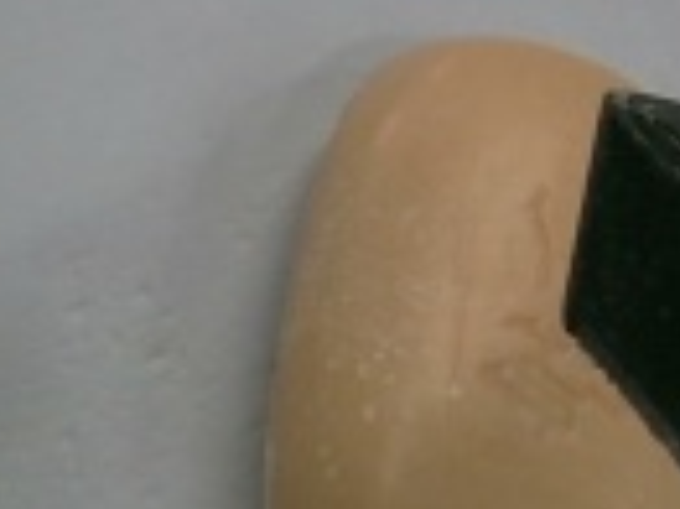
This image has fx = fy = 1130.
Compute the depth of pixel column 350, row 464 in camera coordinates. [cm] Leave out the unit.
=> 13
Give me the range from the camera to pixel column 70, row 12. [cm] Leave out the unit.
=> 17
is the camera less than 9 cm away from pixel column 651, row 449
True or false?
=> False
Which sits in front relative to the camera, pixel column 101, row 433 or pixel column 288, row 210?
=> pixel column 101, row 433
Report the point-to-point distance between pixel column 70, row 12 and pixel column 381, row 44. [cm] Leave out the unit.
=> 5
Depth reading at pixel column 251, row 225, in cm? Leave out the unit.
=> 17
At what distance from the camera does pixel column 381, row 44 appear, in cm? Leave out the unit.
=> 19
